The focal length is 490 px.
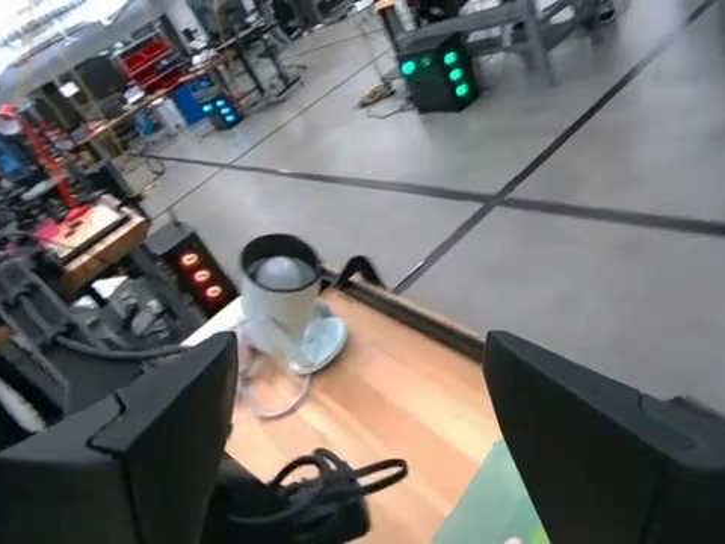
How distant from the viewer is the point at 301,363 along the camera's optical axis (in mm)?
690

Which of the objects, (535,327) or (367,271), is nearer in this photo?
(367,271)

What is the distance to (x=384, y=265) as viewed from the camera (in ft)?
7.940

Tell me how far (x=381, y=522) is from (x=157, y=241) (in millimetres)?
2504

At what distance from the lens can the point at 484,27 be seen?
10.696ft

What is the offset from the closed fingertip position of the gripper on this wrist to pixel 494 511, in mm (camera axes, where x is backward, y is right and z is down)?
(-320, 111, 187)

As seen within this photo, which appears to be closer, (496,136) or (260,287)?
(260,287)

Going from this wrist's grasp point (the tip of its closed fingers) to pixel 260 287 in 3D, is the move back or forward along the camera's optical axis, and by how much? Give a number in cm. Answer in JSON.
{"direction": "forward", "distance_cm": 49.2}

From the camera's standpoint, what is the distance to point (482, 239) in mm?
2268

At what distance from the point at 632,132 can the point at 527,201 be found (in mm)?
634

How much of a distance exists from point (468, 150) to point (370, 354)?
8.443ft

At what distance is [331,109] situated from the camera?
16.180 ft

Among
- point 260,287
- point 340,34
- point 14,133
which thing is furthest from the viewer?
point 340,34

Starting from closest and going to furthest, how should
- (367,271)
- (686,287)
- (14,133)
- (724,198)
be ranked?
(367,271) → (686,287) → (724,198) → (14,133)

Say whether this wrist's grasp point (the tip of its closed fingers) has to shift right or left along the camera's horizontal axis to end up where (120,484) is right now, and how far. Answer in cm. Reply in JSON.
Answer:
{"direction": "left", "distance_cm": 2.9}

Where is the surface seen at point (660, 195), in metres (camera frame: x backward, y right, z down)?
(-2.014, 1.163, -0.299)

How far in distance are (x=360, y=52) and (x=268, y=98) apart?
1.270 metres

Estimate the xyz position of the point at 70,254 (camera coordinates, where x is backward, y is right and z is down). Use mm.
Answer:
(-1804, -1133, -67)

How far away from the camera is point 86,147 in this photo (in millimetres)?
5107

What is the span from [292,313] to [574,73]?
10.647 ft

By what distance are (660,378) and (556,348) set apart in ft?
0.965

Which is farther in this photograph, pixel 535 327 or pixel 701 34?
pixel 701 34

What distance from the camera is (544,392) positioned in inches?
3.38

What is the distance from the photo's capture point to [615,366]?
1501 millimetres

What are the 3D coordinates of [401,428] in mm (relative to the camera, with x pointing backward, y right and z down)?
(-565, 42, 178)

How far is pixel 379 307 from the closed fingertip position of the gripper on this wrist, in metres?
0.642

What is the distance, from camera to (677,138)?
2.257 m
